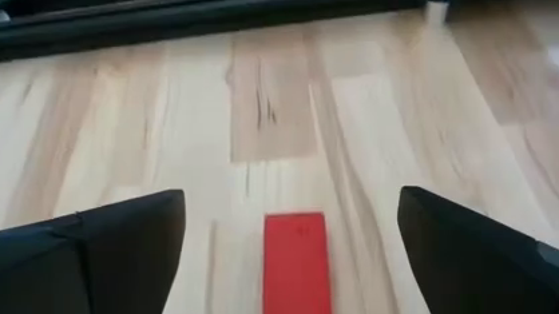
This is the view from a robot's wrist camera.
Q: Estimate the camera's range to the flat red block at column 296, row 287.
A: 161 mm.
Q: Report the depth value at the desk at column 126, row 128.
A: 232 mm.
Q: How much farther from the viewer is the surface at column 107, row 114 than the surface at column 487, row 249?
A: 165 mm.
